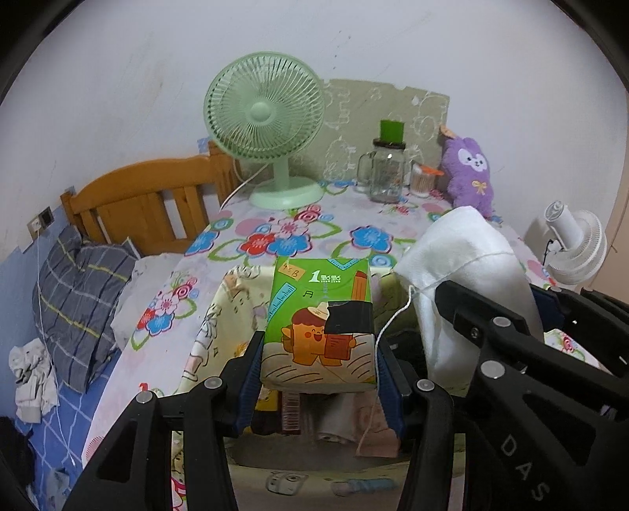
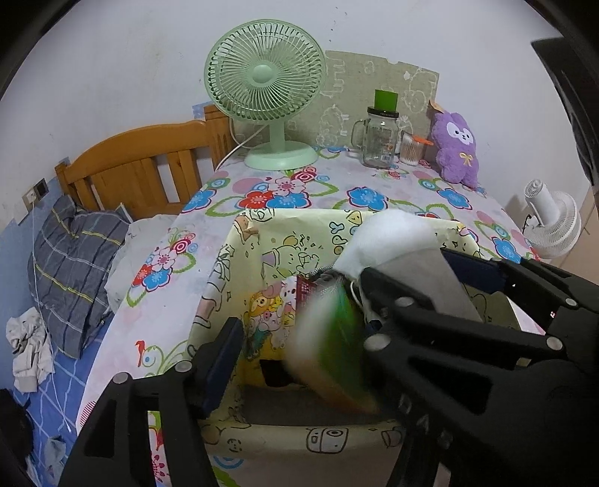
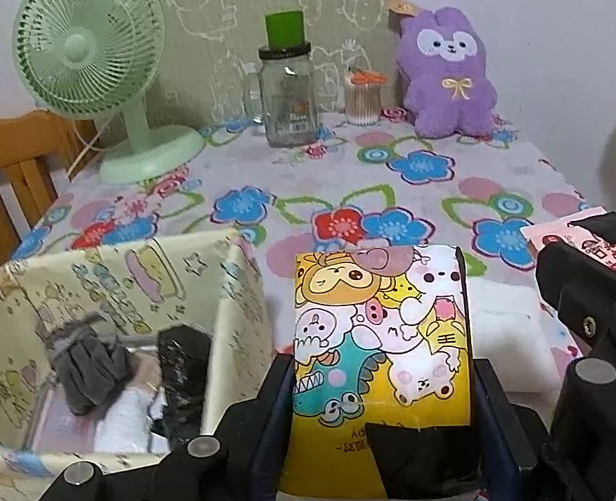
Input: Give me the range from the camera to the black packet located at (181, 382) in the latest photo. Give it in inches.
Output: 9
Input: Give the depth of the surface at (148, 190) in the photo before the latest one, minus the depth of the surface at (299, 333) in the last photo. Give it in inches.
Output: 22
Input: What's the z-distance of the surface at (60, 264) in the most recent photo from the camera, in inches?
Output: 10
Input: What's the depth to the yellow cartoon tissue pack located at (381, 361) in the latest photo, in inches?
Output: 4
